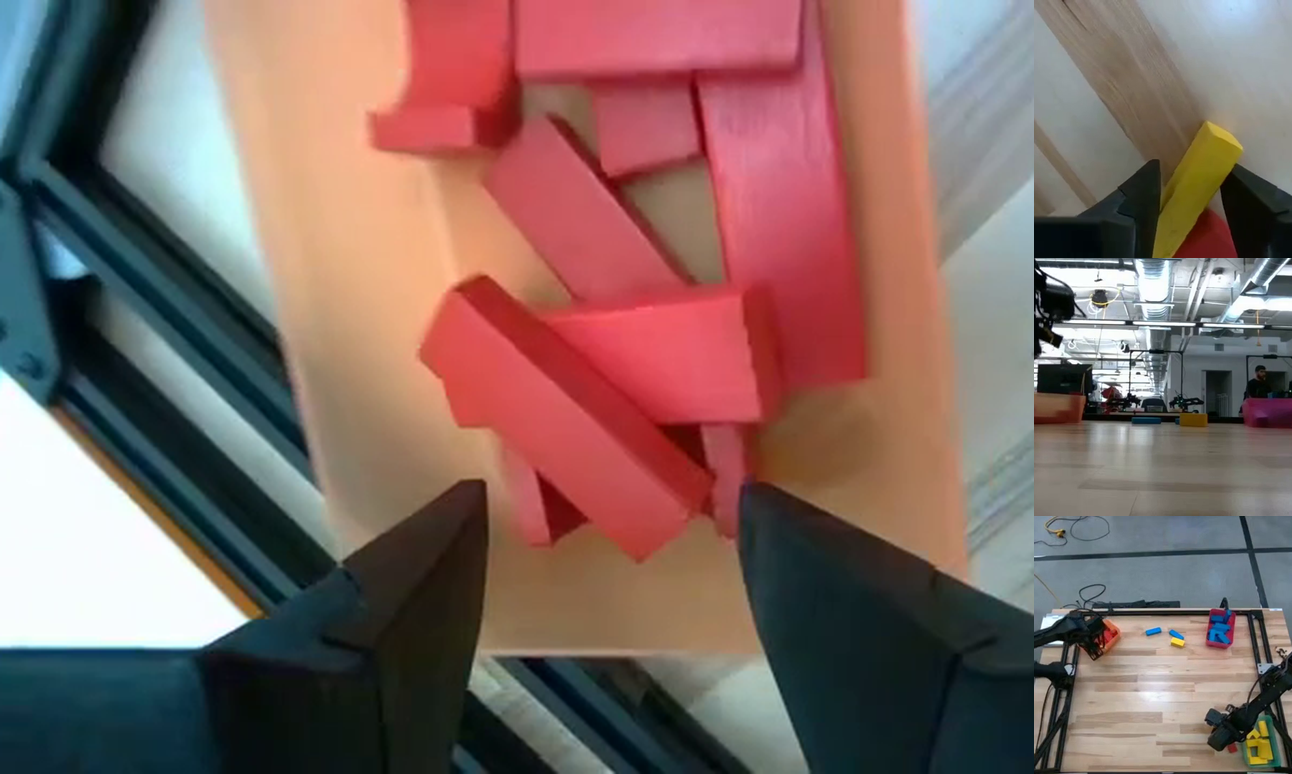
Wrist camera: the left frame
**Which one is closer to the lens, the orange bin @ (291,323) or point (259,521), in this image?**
The orange bin @ (291,323).

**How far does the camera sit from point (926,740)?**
2.4 inches.

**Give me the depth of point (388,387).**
7.1 inches.

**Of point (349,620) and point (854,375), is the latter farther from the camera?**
Yes.

